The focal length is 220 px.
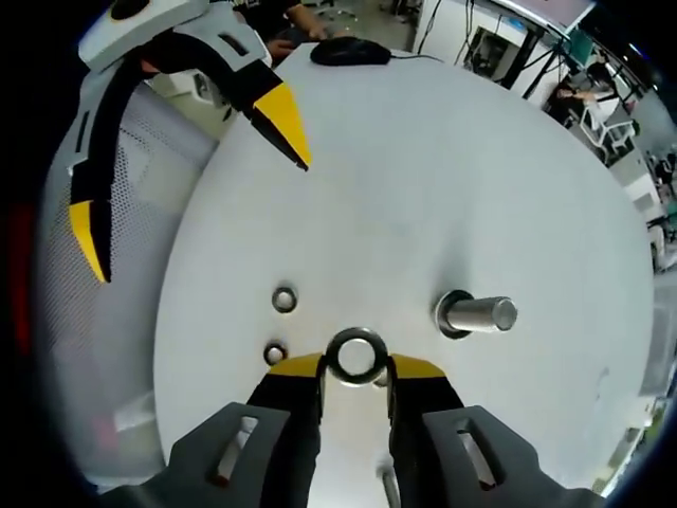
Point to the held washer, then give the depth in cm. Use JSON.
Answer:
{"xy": [357, 357], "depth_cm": 14.3}

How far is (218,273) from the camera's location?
0.159m

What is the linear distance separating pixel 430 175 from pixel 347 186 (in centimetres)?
7.4

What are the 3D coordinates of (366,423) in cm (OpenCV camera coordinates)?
(1.4, 12.1, 13.3)

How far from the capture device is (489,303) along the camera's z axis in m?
0.096

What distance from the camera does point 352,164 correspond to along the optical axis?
0.587 ft

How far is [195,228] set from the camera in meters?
0.169

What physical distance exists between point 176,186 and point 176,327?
0.453ft

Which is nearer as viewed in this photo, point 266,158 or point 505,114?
point 266,158

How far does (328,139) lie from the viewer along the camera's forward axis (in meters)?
0.186

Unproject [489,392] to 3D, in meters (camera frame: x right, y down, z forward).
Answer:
(0.119, 0.111, 0.135)

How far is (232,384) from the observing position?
0.455 ft

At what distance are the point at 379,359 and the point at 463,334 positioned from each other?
0.063 m

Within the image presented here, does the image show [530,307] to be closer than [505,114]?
Yes

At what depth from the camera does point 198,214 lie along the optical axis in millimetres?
172

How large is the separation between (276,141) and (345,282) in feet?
0.334

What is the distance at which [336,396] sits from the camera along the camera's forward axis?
138 mm
